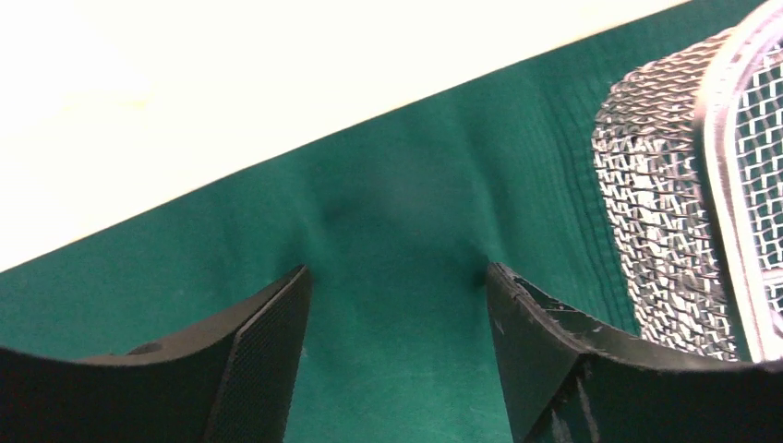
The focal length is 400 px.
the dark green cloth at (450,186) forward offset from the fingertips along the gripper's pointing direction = 0.025 meters.
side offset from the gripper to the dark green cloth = Right by 0.019 meters.
